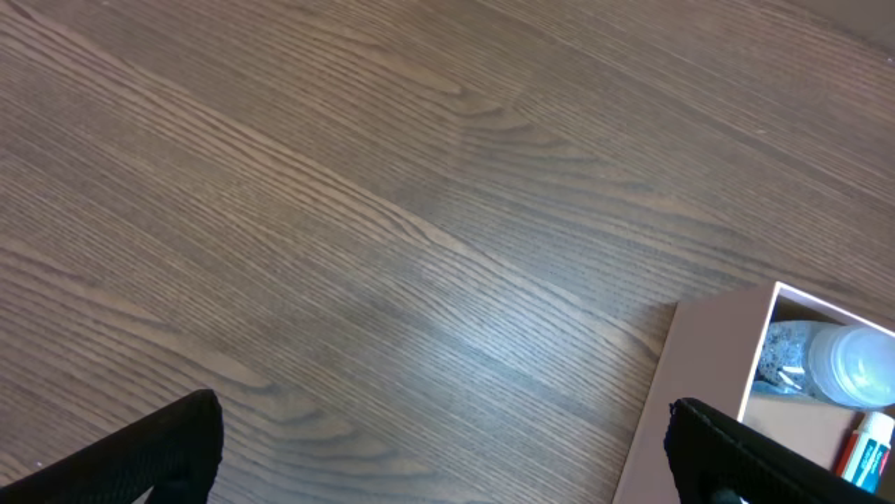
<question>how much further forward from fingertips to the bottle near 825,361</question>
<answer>0.121m</answer>
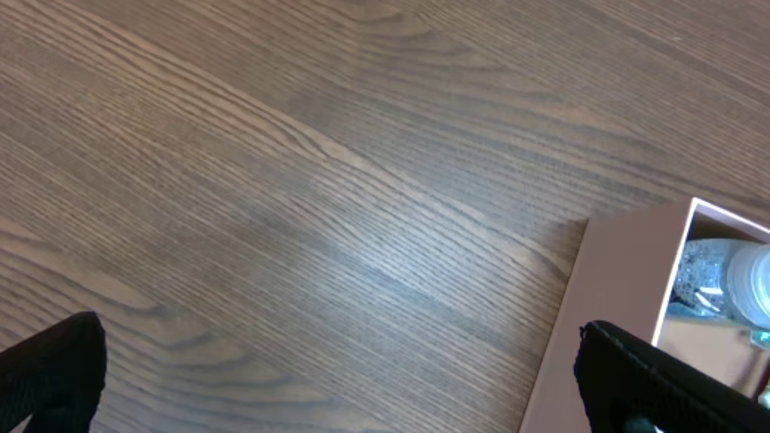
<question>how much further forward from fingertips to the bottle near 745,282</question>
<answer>0.121m</answer>
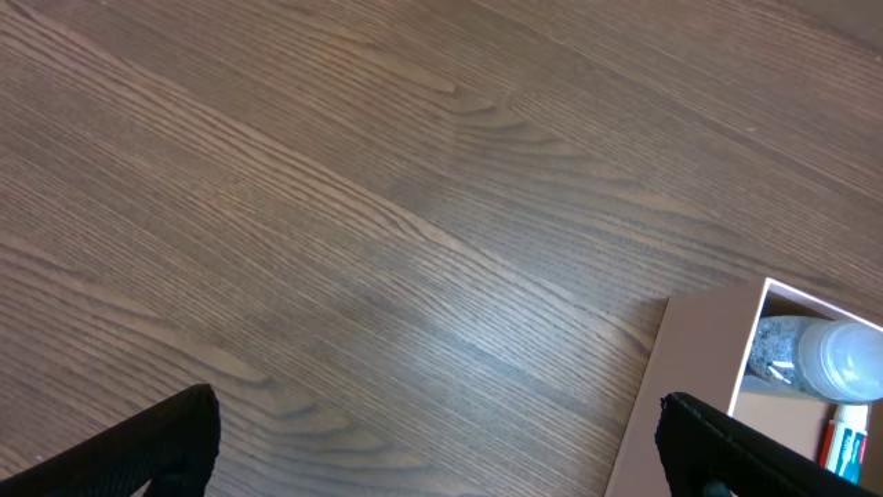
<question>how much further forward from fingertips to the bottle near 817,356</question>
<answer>0.120m</answer>
